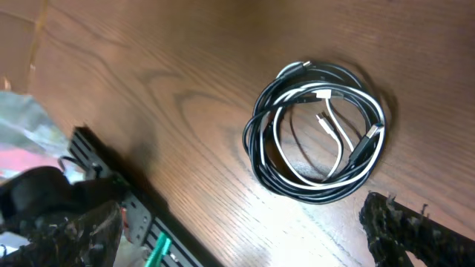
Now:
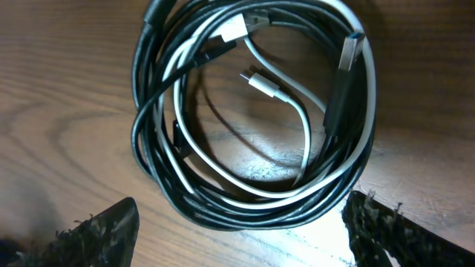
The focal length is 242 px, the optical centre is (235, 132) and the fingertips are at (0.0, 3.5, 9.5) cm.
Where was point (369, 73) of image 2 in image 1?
[380, 143]
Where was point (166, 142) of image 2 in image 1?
[262, 134]
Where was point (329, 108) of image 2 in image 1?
[354, 150]
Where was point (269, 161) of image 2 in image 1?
[310, 165]
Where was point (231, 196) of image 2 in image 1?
[283, 175]
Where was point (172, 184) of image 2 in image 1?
[255, 156]
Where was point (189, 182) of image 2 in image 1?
[264, 159]
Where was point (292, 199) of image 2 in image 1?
[317, 188]
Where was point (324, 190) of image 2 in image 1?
[335, 190]
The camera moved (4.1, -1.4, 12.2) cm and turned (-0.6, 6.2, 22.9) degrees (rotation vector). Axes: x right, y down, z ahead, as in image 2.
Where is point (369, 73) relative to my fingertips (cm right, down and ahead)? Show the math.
Same point in image 1: (380, 143)
Lens distortion: small
With the camera's turn undone = (380, 143) rotated by (0.6, -6.2, -22.9) degrees = (340, 91)
Shift in x = 340 - 369 = -29 px
Pixels from centre = 340 - 235 = 105 px
Depth = (focal length * move right - pixels from centre * move ahead) / shift = (242 * 4.1 - 105 * 12.2) / (-29) = (992.2 - 1281) / (-29) = -288.8 / (-29) = 10.0 cm
Right of the camera = (x - centre x) * depth / focal length = (369 - 235) * 10.0 / 242 = 5.5 cm
Down from the camera = (y - centre y) * depth / focal length = (73 - 132) * 10.0 / 242 = -2.4 cm
Offset = (right, down, depth) - fingertips = (5.5, -2.4, 10.0) - (0.0, 3.5, 9.5) = (5.5, -5.9, 0.5) cm
If I closed now, would that point be between the fingertips? no
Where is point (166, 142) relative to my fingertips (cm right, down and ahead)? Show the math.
Same point in image 1: (262, 134)
Lens distortion: small
With the camera's turn undone = (262, 134) rotated by (0.6, -6.2, -22.9) degrees = (235, 126)
Shift in x = 235 - 166 = 69 px
Pixels from centre = 235 - 235 = 0 px
Depth = (focal length * move right - pixels from centre * move ahead) / shift = (242 * 4.1 - 0 * 12.2) / 69 = (992.2 - 0) / 69 = 992.2 / 69 = 14.4 cm
Right of the camera = (x - centre x) * depth / focal length = (166 - 235) * 14.4 / 242 = -4.1 cm
Down from the camera = (y - centre y) * depth / focal length = (142 - 132) * 14.4 / 242 = 0.6 cm
Offset = (right, down, depth) - fingertips = (-4.1, 0.6, 14.4) - (0.0, 3.5, 9.5) = (-4.1, -2.9, 4.9) cm
If I closed now, would that point be between the fingertips? no
